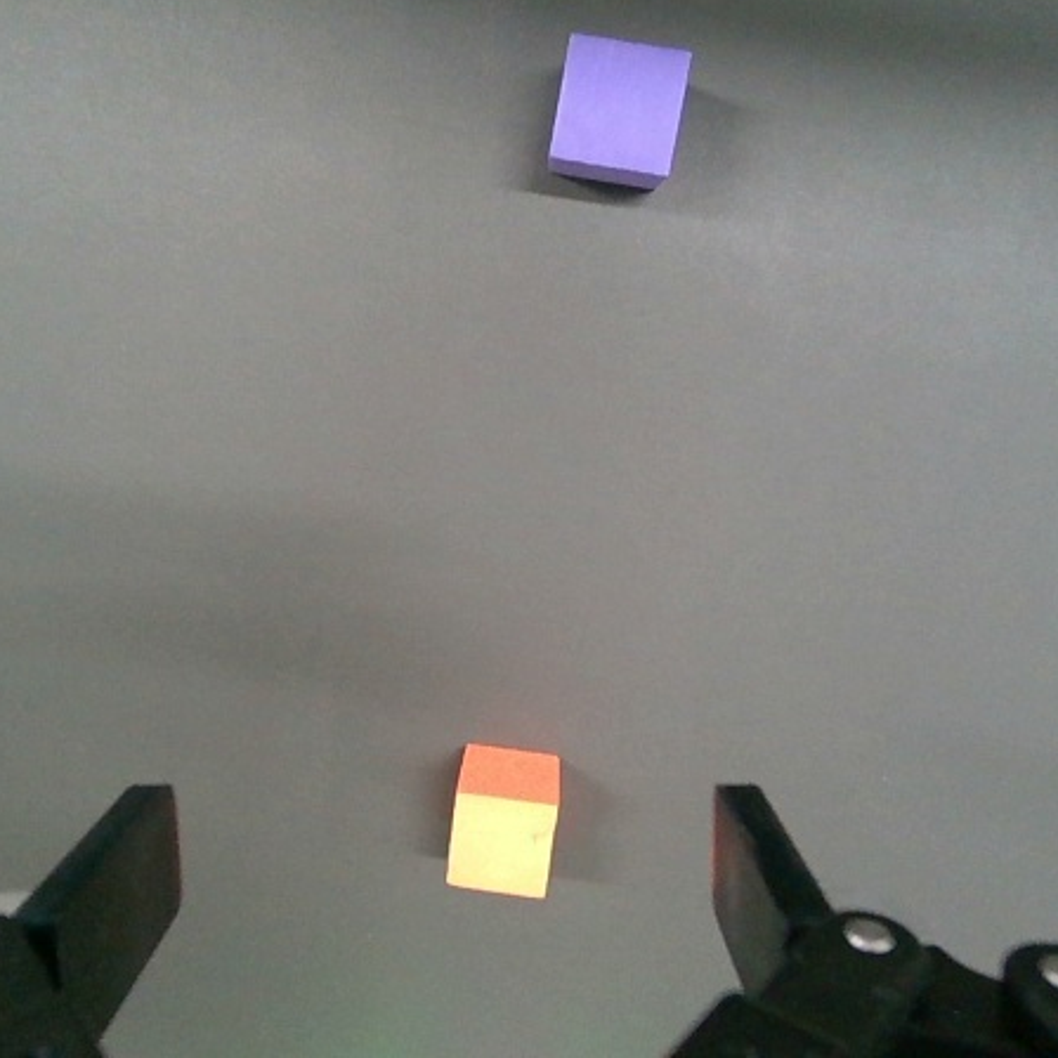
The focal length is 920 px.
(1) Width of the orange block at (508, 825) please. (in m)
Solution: 0.061m
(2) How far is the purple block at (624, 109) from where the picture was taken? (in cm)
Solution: 46.3cm
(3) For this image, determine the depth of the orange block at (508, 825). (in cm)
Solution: 53.9cm
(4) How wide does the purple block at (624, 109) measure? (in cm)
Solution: 6.4cm
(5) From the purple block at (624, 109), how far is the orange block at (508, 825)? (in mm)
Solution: 403mm
